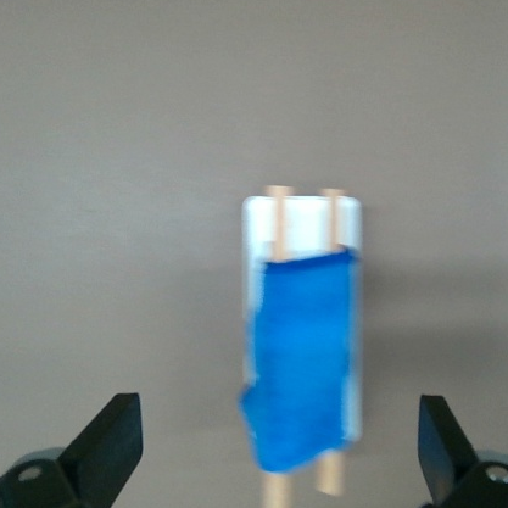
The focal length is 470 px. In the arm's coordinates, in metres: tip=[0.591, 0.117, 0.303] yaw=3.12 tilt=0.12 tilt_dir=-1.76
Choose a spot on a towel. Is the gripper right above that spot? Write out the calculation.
Towel: at (302, 356)
Spot straight below the gripper: (290, 340)
Offset right in the picture ≈ 0.008 m
Offset up in the picture ≈ -0.012 m
Picture right, in the arm's axes = (cos(yaw), sin(yaw)) = (cos(3.12), sin(3.12)) = (-1.000, 0.022)
Picture up, in the arm's axes = (-sin(yaw), cos(yaw)) = (-0.022, -1.000)
Move = offset right × picture right + offset up × picture up = 0.008 × (-1.000, 0.022) + (-0.012) × (-0.022, -1.000) = (-0.008, 0.012) m
Target = tip + move = (0.591, 0.117) + (-0.008, 0.012) = (0.583, 0.129) m
Length of the move = √((-0.008)² + 0.012²) = 0.014 m
Lined up (within 0.02 m)? 0.014 < 0.02, so yes
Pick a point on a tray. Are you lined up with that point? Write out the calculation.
Tray: at (300, 211)
Spot straight below the gripper: (290, 340)
Offset right in the picture ≈ 0.008 m
Offset up in the picture ≈ 0.100 m
Picture right, in the arm's axes = (cos(yaw), sin(yaw)) = (cos(3.12), sin(3.12)) = (-1.000, 0.022)
Picture up, in the arm's axes = (-sin(yaw), cos(yaw)) = (-0.022, -1.000)
Move = offset right × picture right + offset up × picture up = 0.008 × (-1.000, 0.022) + 0.100 × (-0.022, -1.000) = (-0.010, -0.100) m
Target = tip + move = (0.591, 0.117) + (-0.010, -0.100) = (0.581, 0.017) m
Length of the move = √((-0.010)² + (-0.100)²) = 0.100 m
Lined up (within 0.02 m)? 0.100 ≥ 0.02, so no
